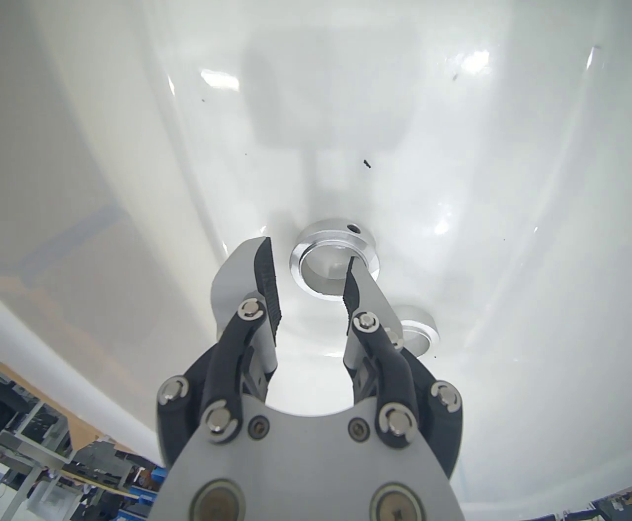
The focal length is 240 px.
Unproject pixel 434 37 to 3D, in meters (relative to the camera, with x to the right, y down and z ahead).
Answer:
(0.045, -0.082, 0.079)

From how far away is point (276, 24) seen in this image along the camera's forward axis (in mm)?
82

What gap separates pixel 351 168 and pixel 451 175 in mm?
46

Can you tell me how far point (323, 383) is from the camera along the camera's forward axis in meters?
0.234

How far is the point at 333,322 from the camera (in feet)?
0.581

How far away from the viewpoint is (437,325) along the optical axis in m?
0.166

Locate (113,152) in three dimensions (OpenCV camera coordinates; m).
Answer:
(-0.103, -0.059, 0.119)

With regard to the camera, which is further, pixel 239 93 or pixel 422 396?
pixel 239 93

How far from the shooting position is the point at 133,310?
143mm

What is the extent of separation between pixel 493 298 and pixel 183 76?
8.02 inches

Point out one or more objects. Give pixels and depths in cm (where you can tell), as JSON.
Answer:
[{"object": "white tray", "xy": [445, 147], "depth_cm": 10.0}, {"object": "silver ring collar", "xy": [340, 238]}]

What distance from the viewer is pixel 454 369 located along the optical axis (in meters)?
0.195

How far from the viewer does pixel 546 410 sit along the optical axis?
217 millimetres

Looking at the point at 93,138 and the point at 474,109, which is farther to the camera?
the point at 93,138

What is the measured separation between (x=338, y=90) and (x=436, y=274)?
0.110m

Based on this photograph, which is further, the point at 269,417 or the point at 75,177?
the point at 75,177

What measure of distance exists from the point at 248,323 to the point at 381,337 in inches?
1.84

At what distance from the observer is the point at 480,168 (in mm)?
103
